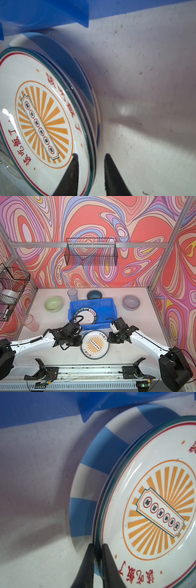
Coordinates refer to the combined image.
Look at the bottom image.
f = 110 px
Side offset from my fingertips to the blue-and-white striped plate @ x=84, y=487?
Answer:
0.4 inches to the left
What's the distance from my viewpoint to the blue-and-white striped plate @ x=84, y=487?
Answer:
approx. 3.8 inches
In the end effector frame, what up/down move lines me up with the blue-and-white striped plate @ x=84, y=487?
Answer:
1.8 inches up
